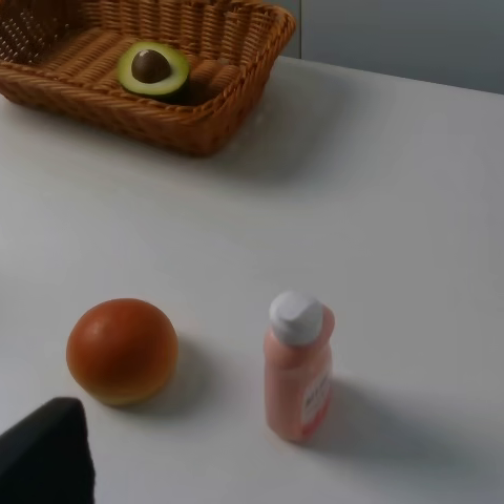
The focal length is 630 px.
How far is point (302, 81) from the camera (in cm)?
64.9
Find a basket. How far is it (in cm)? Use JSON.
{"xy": [219, 117], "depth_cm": 52.2}
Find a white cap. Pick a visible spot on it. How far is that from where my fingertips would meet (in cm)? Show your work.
Where the fingertips would meet: pixel (335, 418), depth ≈ 12.0 cm
White cap: pixel (295, 317), depth ≈ 31.0 cm
Ahead = object depth - fingertip depth = 31.0 - 12.0 = 19.0 cm
Right of the fingertips ≈ -1.2 cm
Down from the fingertips ≈ 0.0 cm
Total distance = sqrt(ahead^2 + right^2 + down^2) = sqrt(19.0^2 + (-1.2)^2 + 0.0^2) = 19.0 cm
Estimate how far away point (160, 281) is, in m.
0.469
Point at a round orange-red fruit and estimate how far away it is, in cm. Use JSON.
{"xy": [122, 350], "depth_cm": 37.2}
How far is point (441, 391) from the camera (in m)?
0.411
